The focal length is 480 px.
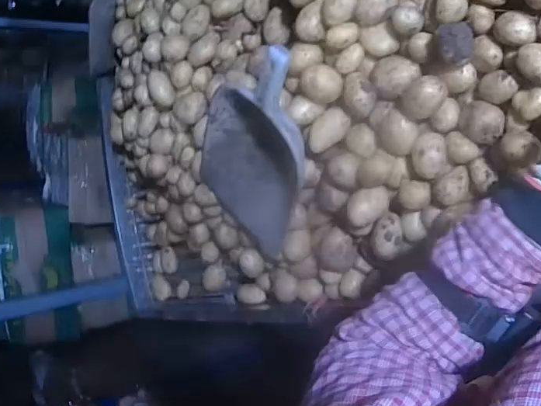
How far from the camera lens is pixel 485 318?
1.188 feet

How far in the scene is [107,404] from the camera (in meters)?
1.40

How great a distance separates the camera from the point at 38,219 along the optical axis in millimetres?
1402

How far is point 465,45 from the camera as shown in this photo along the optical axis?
0.46 m

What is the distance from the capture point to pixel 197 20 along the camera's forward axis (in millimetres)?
755

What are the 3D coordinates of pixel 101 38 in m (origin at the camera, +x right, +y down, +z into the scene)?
(-0.476, -0.404, 1.165)

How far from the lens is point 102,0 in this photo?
1.14 metres

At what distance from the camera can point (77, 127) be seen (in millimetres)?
1481

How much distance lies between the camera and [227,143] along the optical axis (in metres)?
0.72

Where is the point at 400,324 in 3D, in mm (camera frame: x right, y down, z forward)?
(101, 100, 369)

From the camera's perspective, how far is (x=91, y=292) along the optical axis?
1501mm
